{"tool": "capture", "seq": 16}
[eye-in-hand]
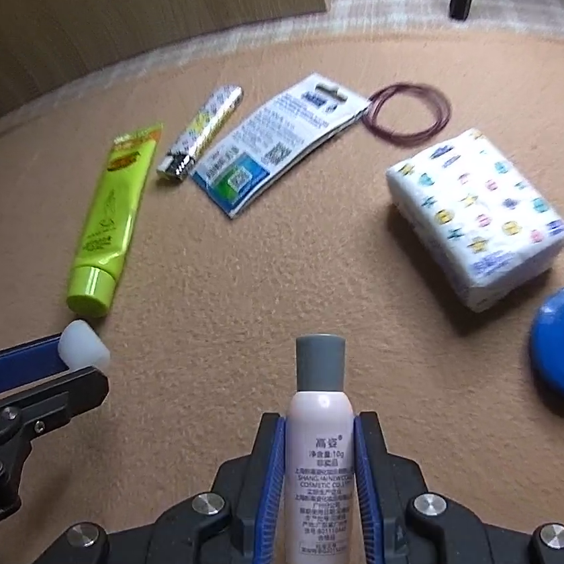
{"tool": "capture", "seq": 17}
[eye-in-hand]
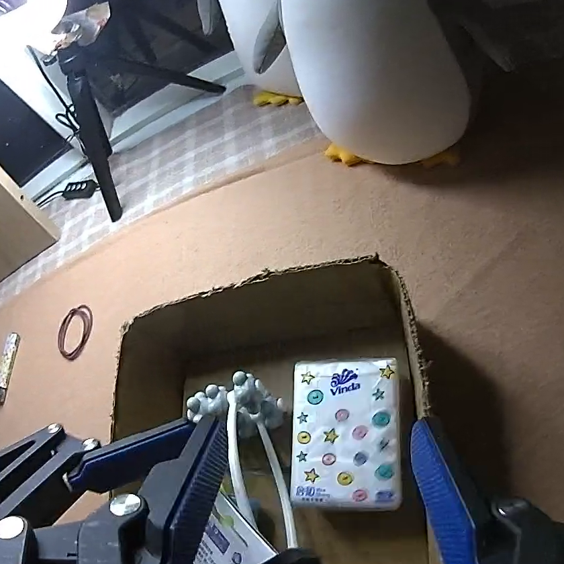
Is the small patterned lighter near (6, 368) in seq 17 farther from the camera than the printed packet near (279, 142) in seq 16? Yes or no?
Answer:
Yes.
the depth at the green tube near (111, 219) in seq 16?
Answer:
About 238 mm.
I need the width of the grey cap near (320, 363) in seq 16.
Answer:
About 14 mm.
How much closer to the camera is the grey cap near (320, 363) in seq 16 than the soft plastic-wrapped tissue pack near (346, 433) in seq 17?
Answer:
75 mm.
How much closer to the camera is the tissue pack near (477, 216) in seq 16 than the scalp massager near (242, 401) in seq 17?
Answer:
44 mm.
